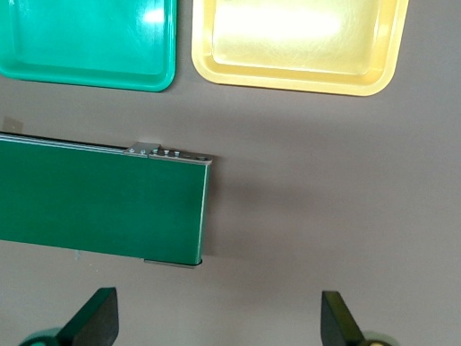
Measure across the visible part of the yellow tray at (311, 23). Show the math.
Real size ≈ 26.5 cm
Edges: (193, 25), (403, 25)
Apparent size = 403 - 193 = 210 px
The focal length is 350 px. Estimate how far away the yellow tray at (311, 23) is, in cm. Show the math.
Depth = focal length * real size / apparent size = 350 * 26.5 / 210 = 44.2 cm
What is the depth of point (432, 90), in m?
0.473
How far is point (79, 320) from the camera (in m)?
0.121
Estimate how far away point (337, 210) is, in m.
0.531
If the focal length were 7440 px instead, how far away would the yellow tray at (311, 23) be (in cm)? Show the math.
Depth = focal length * real size / apparent size = 7440 * 26.5 / 210 = 938.9 cm
